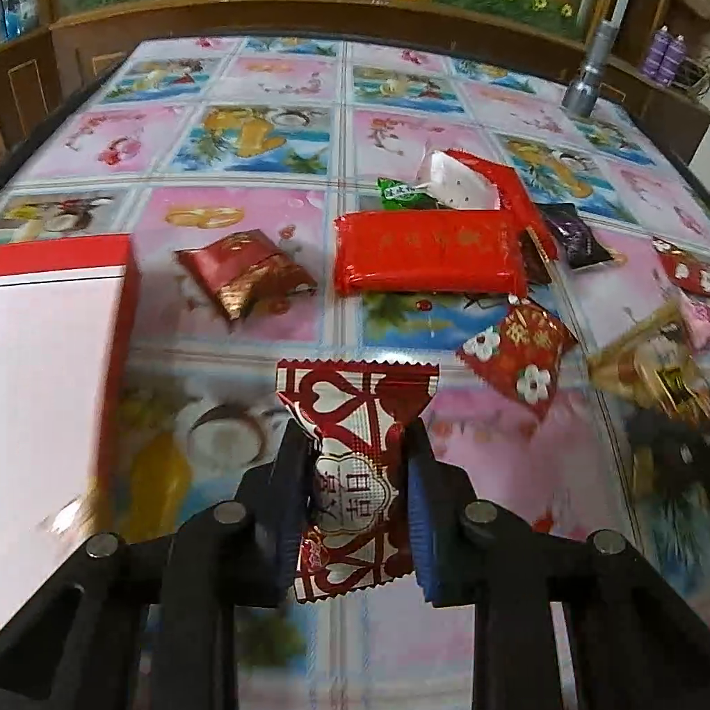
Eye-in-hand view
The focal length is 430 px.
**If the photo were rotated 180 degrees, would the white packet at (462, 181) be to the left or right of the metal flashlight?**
right

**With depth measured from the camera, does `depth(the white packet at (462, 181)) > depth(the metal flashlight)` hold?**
no

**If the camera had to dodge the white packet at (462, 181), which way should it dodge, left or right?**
left

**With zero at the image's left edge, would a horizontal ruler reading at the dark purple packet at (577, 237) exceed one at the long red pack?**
yes

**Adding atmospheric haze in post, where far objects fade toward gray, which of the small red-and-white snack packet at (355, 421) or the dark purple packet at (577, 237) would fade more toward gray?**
the dark purple packet

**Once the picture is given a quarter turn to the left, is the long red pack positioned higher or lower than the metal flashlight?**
lower

